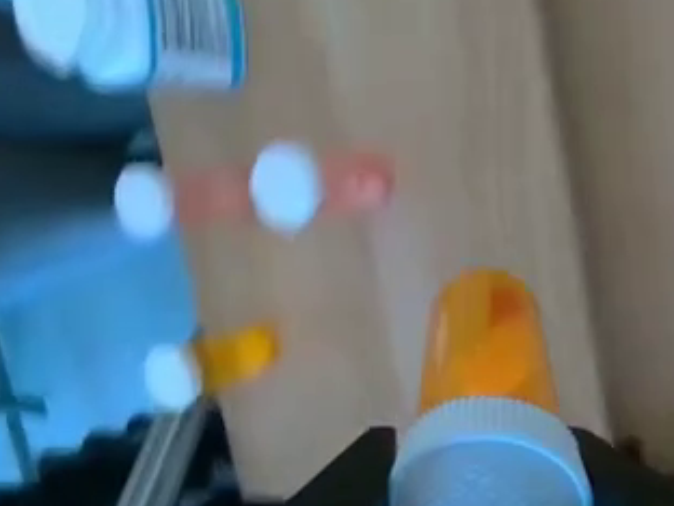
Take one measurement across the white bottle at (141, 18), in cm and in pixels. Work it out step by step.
Real span ~ 8.8 cm
Edge pixels: (16, 18), (243, 18)
Apparent span = 243 - 16 = 227 px
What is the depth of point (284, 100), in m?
0.298
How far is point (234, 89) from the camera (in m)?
0.307
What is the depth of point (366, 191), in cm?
27.6
